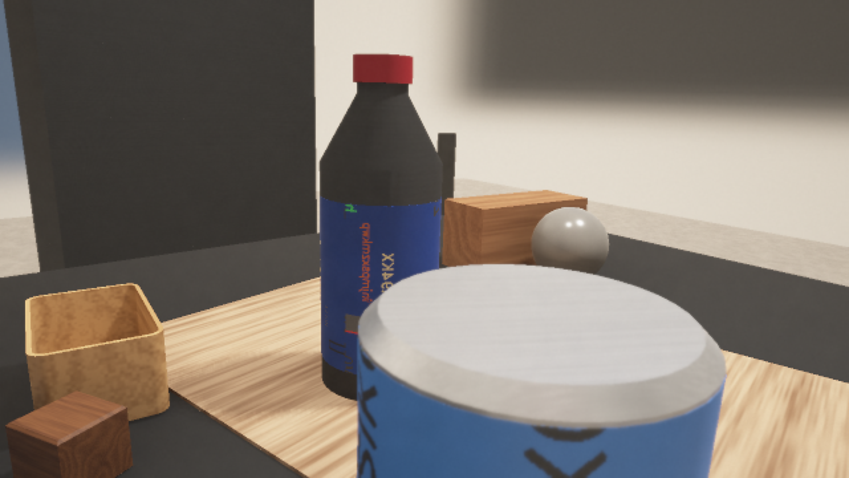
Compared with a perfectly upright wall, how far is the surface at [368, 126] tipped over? Around 29 degrees
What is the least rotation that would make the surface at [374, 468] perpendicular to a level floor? Around 0 degrees
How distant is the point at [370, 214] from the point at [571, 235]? Around 24.9 cm
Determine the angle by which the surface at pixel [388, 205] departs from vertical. Around 1 degree
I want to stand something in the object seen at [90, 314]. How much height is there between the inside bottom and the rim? Around 3.9 cm
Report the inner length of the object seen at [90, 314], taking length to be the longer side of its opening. Around 8.2 cm
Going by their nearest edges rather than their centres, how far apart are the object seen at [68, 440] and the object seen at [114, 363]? Around 1.1 cm
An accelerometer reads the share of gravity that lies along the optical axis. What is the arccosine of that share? Around 76 degrees
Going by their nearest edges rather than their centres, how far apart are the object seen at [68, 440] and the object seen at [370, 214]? Around 9.7 cm
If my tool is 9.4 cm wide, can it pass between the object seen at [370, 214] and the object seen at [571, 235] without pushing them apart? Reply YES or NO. YES
